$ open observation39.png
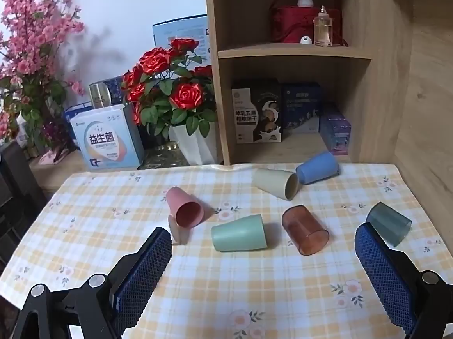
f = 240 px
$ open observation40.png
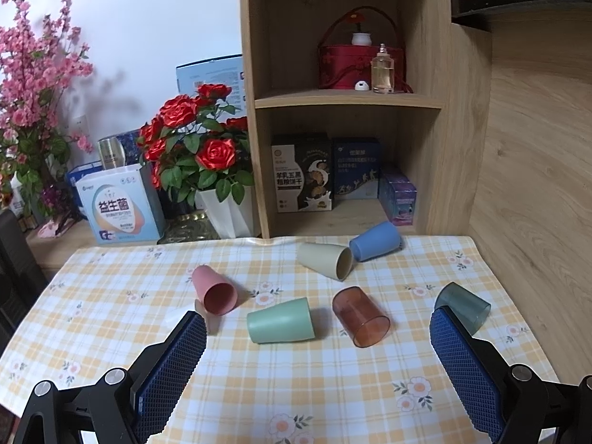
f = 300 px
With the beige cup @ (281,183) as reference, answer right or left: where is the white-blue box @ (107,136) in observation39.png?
Left.
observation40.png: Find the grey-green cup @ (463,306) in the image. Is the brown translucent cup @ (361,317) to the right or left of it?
Left.
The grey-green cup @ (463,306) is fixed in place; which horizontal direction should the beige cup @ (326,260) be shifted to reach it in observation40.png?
Right.
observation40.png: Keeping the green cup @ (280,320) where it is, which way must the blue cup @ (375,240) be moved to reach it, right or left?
Left.
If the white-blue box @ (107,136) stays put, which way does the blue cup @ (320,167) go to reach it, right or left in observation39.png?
Left.
